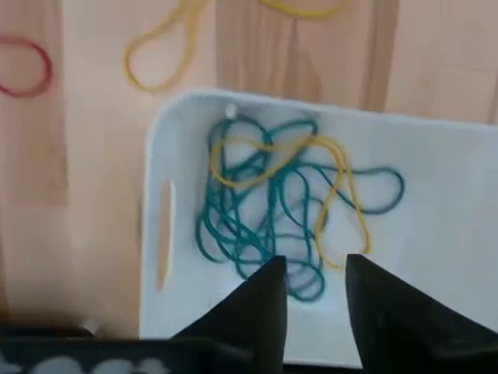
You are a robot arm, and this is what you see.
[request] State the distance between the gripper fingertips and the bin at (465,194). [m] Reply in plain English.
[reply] I estimate 0.169 meters.
